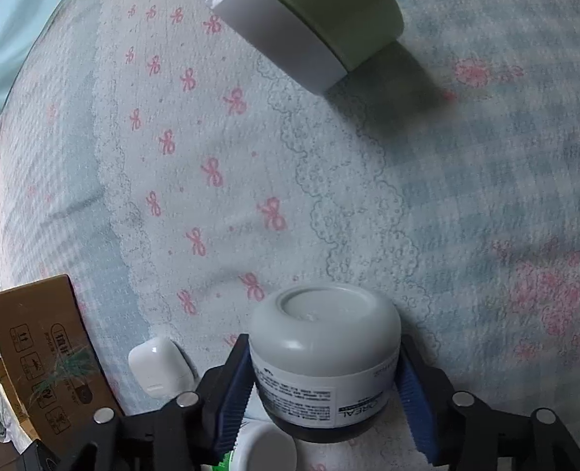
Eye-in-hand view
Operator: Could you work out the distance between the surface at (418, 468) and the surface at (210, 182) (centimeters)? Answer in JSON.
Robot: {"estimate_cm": 17.7}
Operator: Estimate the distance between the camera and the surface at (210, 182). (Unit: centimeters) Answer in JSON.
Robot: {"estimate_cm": 13.7}
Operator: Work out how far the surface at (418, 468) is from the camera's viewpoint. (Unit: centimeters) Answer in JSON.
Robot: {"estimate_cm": 10.4}
